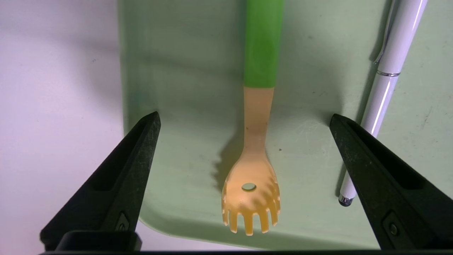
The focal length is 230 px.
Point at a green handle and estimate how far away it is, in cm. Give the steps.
Location: (264, 10)
Edges: (245, 42), (279, 44)
Size in pixels = sqrt((279 - 245)^2 + (44 - 42)^2) = 34 px
Actual size ≈ 1.4 cm
Distance = focal length * actual size / size in pixels = 230 * 1.4 / 34 = 9.5 cm
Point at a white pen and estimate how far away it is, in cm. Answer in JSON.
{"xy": [390, 59], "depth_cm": 10.0}
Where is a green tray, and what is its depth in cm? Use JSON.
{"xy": [181, 35], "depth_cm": 10.6}
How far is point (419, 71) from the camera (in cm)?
11.0
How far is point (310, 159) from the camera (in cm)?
14.1
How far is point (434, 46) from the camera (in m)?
0.104
